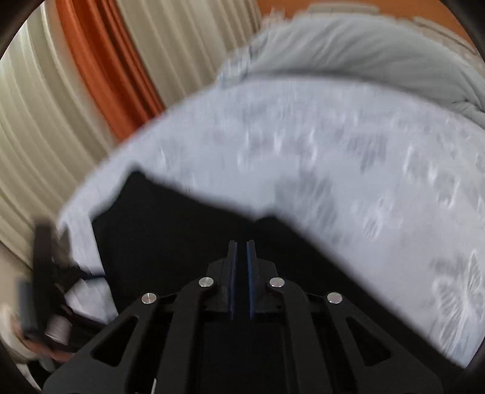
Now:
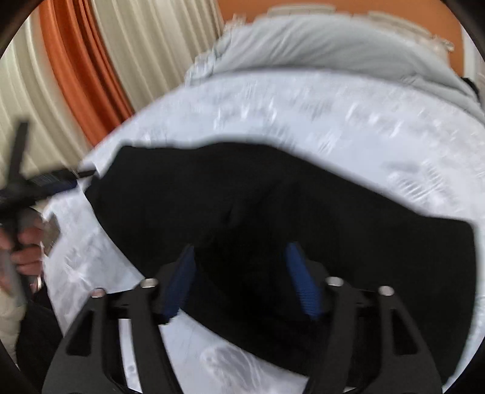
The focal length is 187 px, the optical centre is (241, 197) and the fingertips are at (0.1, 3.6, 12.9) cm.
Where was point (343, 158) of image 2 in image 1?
[391, 252]
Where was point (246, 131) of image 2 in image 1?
[278, 175]
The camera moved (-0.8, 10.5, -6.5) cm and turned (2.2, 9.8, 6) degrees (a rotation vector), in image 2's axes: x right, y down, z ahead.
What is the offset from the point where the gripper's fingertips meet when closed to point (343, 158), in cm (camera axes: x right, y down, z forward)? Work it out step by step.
In image 1: (391, 252)
Lens distortion: too large to triangulate
Depth: about 23.8 cm
Right of the camera: about 14.8 cm
Down from the camera: about -5.6 cm
From the fingertips = (right, down, depth) - fingertips = (14.8, -5.6, 23.8) - (0.1, 3.6, 12.9) = (14.7, -9.2, 10.9) cm
Would closing now pinch that exact spot? no
